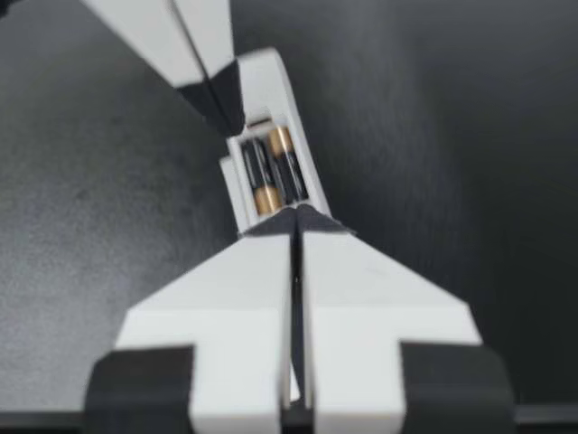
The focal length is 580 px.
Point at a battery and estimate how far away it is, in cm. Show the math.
Location: (265, 193)
Edge pixels: (249, 179), (271, 173)
Apparent span = √((271 − 249)² + (179 − 173)²) = 23 px
True span ≈ 1.3 cm
Distance from the camera = focal length × true span / apparent span = 580 × 1.3 / 23 = 32.8 cm
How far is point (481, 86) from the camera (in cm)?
34.8
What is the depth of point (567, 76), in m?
0.34
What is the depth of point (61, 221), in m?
0.37
